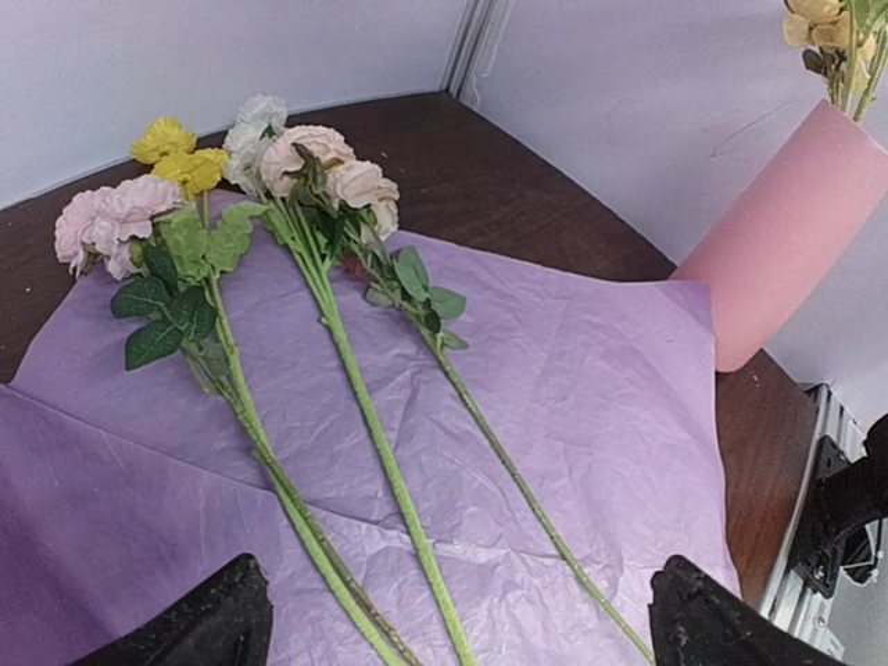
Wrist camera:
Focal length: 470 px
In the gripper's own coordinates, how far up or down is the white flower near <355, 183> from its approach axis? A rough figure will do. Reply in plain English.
2 inches up in the wrist view.

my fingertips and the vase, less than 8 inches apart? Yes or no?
No

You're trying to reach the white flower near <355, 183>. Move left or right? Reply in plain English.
I'm going with left.

